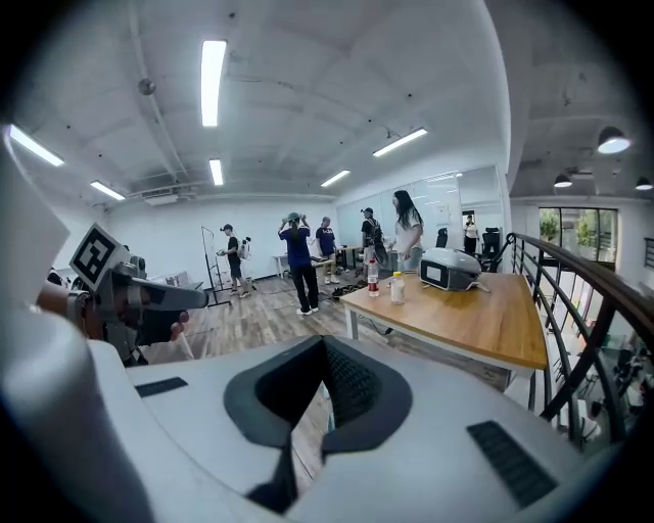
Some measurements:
Q1. Of the surface at <274, 316> and the surface at <316, 326>, is the latter farther from the camera? Yes or no?
A1. No

Q2. How far is the surface at <203, 350> from where the picture was taken? (Unit: cm) Round it. Don't use digits.
A2. One hundred forty-six centimetres

Q3. Find the distance between the surface at <347, 159> and the camera. (Unit: cm) Round it. Don't use digits.
A3. Four hundred thirty-nine centimetres

Q4. What's the length of the vector from the surface at <203, 350> to the surface at <316, 326>? (Unit: cm) Round it. Don't use digits.
A4. One hundred fifty centimetres

Q5. how far is it the surface at <424, 147> to the surface at <274, 316>
(Unit: cm) Round it. Don't use digits.
A5. Four hundred eighty-five centimetres

